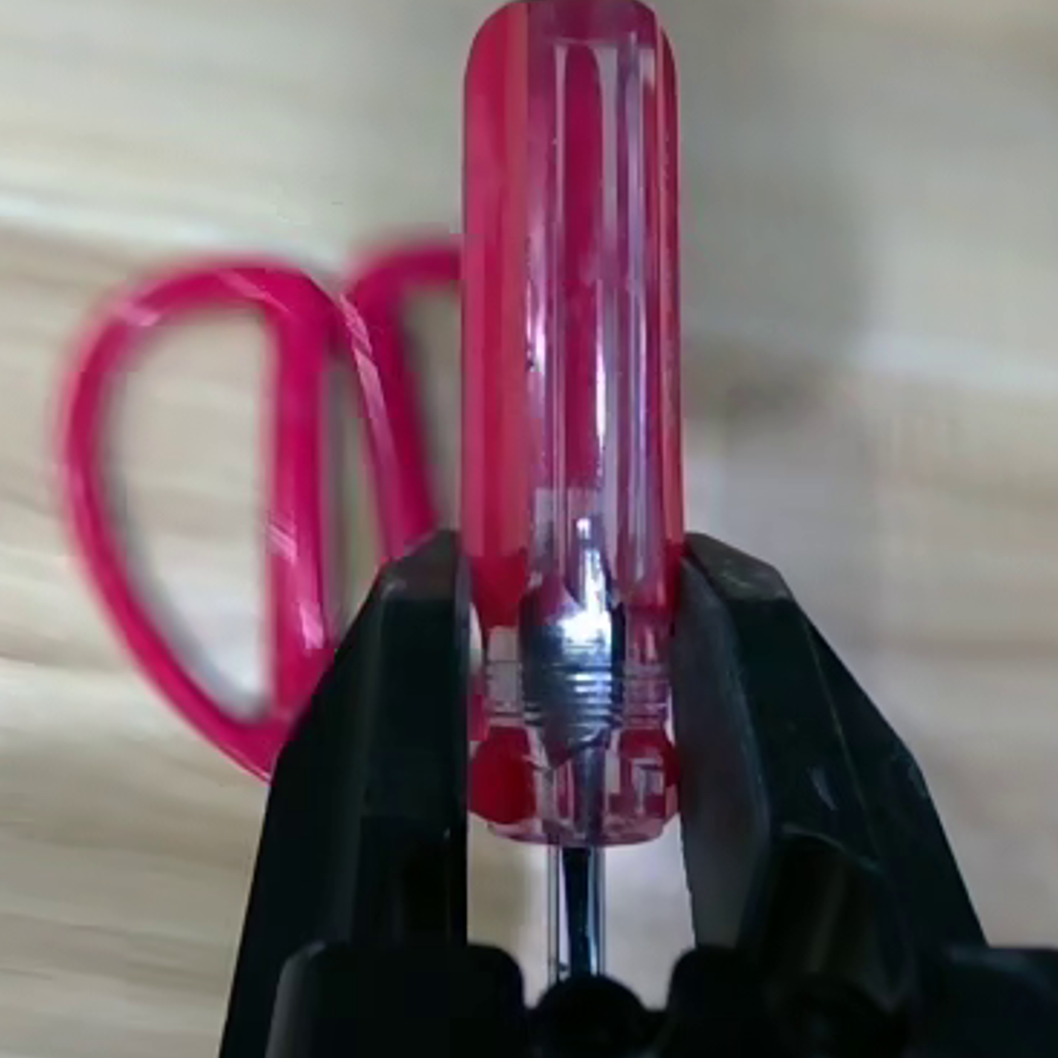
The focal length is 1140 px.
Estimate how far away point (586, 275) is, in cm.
12.1
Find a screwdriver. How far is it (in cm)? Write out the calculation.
Location: (569, 399)
Edge pixels: (462, 478), (681, 478)
Span in pixels = 681 - 462 = 219 px
Actual span ~ 2.4 cm
Distance = focal length * actual span / span in pixels = 1140 * 2.4 / 219 = 12.5 cm
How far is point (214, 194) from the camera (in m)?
0.19
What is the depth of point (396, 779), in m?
0.09
